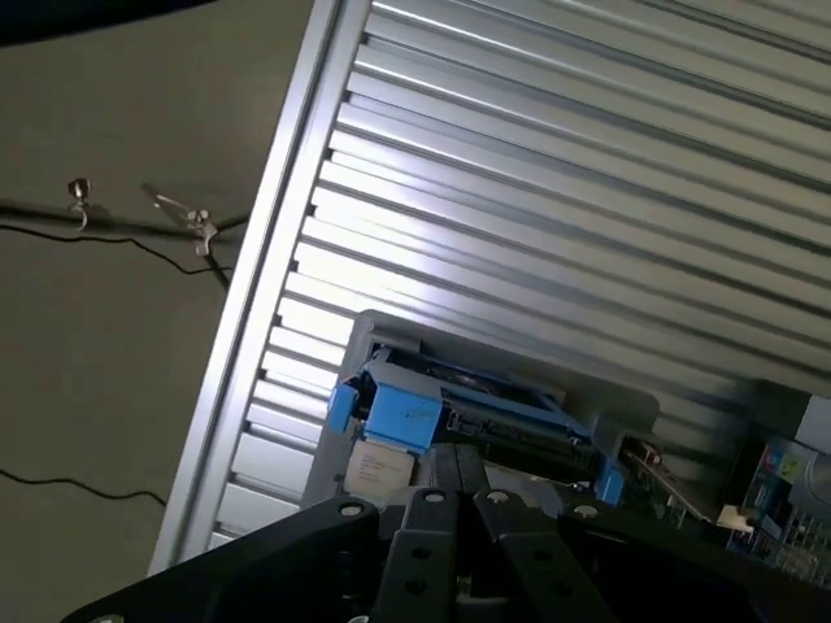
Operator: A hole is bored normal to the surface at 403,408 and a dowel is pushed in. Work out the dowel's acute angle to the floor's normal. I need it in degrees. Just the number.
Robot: 9
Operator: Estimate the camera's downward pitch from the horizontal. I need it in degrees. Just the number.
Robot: 86
